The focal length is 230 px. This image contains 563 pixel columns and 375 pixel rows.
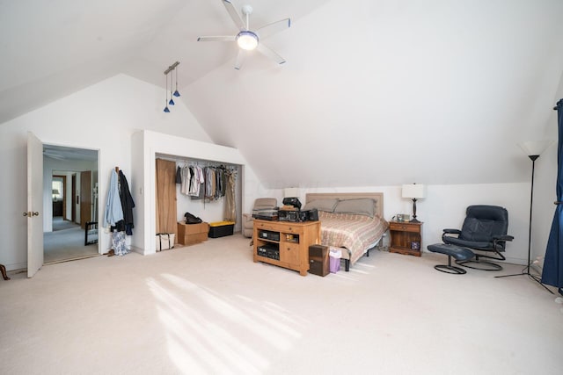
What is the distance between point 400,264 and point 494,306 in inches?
54.5

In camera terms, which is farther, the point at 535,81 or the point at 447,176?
the point at 447,176

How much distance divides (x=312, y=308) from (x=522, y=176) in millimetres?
4003

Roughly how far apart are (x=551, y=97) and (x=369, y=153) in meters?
2.27

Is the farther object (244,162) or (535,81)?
(244,162)

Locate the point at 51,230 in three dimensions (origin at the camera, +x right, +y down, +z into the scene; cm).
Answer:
(-684, 128, 673)

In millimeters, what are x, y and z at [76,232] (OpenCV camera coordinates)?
(-5947, 1304, 6582)

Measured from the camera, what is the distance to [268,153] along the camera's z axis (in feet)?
18.2

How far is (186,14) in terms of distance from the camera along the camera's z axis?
2.83 metres

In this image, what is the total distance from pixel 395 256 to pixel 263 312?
3017 mm

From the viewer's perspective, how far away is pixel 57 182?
1050cm

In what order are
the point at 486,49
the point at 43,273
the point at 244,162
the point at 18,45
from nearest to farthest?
the point at 18,45
the point at 486,49
the point at 43,273
the point at 244,162

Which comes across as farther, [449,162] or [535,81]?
[449,162]

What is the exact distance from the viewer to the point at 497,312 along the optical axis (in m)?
2.21

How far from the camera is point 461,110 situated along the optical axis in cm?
313

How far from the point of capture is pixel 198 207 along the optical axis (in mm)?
5824

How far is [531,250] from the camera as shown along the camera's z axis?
3486mm

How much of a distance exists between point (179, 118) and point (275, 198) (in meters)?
3.24

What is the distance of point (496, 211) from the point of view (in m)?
3.61

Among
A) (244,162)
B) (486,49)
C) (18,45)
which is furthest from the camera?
(244,162)

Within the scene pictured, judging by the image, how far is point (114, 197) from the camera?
416cm

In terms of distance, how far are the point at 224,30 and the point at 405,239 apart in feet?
15.7

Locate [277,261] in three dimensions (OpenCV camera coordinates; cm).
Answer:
(-6, 113, 346)
